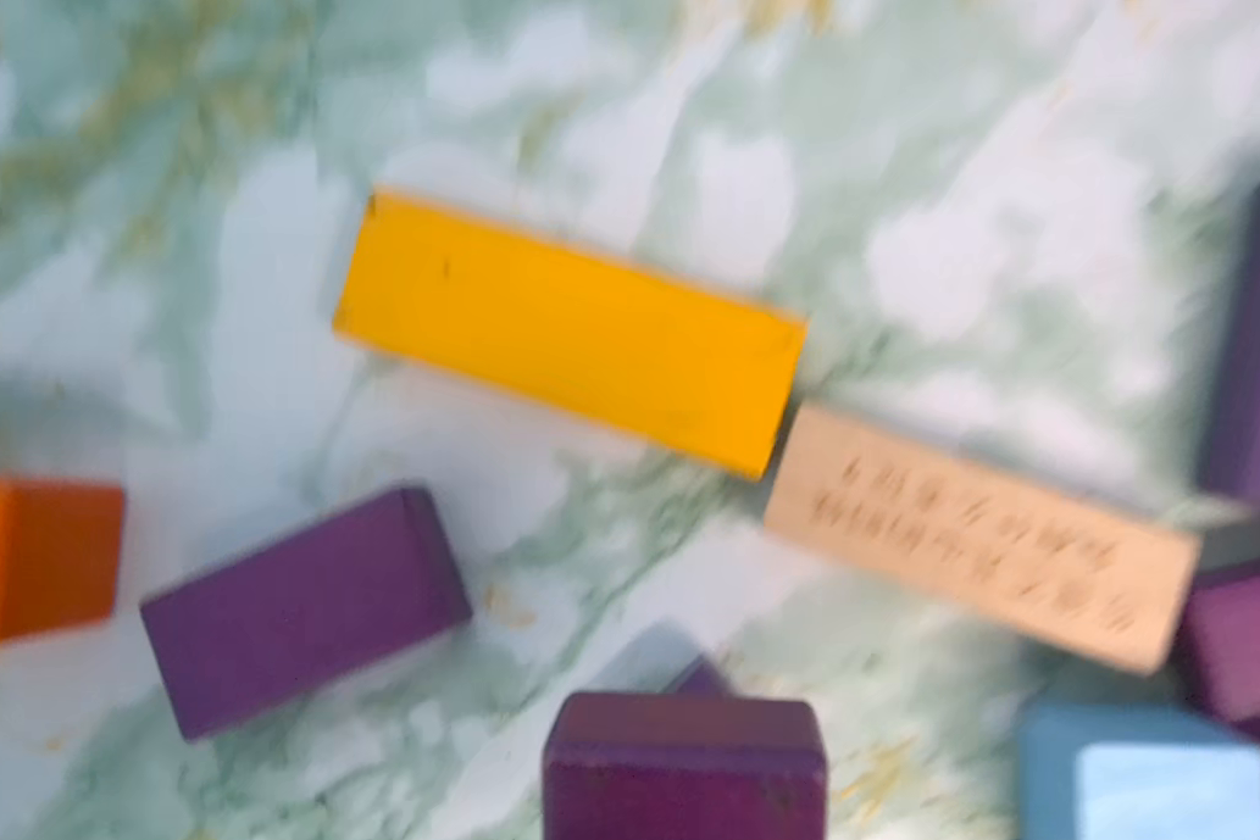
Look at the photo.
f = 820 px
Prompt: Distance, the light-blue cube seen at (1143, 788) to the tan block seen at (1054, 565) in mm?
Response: ~37 mm

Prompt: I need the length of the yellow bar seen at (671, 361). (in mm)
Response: ~89 mm

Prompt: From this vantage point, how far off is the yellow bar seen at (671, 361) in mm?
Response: ~156 mm

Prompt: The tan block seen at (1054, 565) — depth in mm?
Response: ~149 mm

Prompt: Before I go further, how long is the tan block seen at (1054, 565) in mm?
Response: ~75 mm

